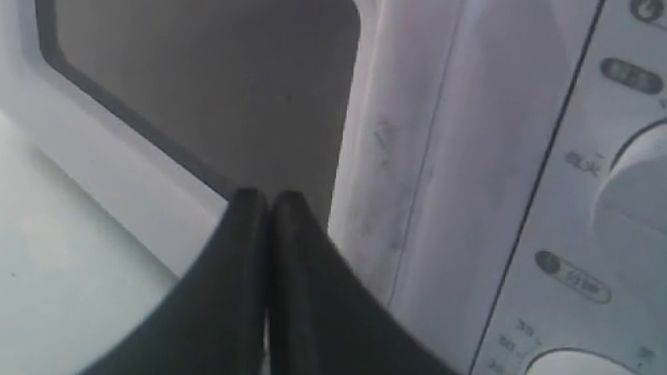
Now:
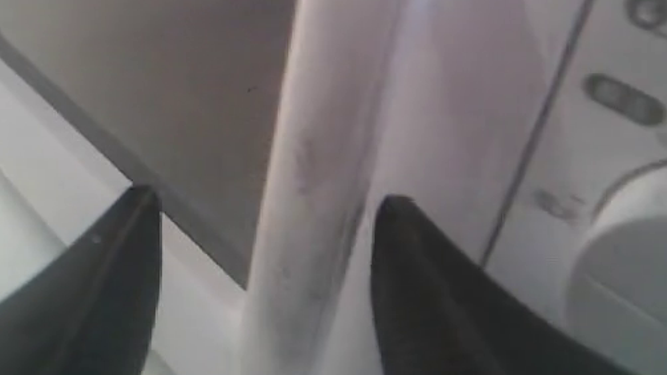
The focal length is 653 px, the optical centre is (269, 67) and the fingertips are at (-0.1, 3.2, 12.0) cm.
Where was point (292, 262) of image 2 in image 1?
[375, 221]
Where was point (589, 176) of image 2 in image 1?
[607, 137]
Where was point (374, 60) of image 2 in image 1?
[439, 63]
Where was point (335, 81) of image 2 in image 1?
[408, 80]
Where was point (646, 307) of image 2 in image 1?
[654, 226]
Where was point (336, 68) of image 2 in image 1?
[408, 70]
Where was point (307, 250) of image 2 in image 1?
[389, 209]
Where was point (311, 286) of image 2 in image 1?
[392, 238]
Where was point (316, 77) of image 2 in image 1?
[392, 78]
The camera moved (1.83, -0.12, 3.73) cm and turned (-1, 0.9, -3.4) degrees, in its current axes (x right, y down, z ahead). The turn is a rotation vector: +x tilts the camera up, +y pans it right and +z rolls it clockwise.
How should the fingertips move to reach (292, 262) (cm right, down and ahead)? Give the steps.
Same point in image 1: (375, 221)
Lens distortion: small
With the camera's turn undone = (375, 221) rotated by (1, -0.9, 3.4) degrees = (355, 214)
Shift in x = 355 − 292 = 63 px
Pixels from centre = 355 − 269 = 86 px
Depth = (focal length × move right − pixels from centre × move ahead) / shift = (653 × 1.83 − 86 × 3.73) / 63 = (1194.99 − 320.78) / 63 = 874.21 / 63 = 13.9 cm
Right of the camera = (x − centre x) × depth / focal length = (292 − 269) × 13.9 / 653 = 0.5 cm
Down from the camera = (y − centre y) × depth / focal length = (262 − 67) × 13.9 / 653 = 4.2 cm
Offset = (right, down, depth) − fingertips = (0.5, 4.2, 13.9) − (-0.1, 3.2, 12.0) = (0.6, 1.0, 1.9) cm
Is that point where the fingertips would close? maybe
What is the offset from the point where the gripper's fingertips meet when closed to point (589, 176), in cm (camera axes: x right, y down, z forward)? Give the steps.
Same point in image 1: (607, 137)
Lens distortion: small
With the camera's turn undone = (607, 137) rotated by (1, -0.9, 3.4) degrees = (589, 144)
Shift in y = 144 − 176 = -32 px
Pixels from centre = 144 − 67 = 77 px
Depth = (focal length × move down − pixels from centre × move ahead) / shift = (653 × (-0.12) − 77 × 3.73) / (-32) = (-78.36 − 287.21) / (-32) = -365.57 / (-32) = 11.4 cm
Right of the camera = (x − centre x) × depth / focal length = (589 − 269) × 11.4 / 653 = 5.6 cm
Down from the camera = (y − centre y) × depth / focal length = (176 − 67) × 11.4 / 653 = 1.9 cm
Offset = (right, down, depth) − fingertips = (5.6, 1.9, 11.4) − (-0.1, 3.2, 12.0) = (5.7, -1.3, -0.6) cm
Is that point where the fingertips would close? no
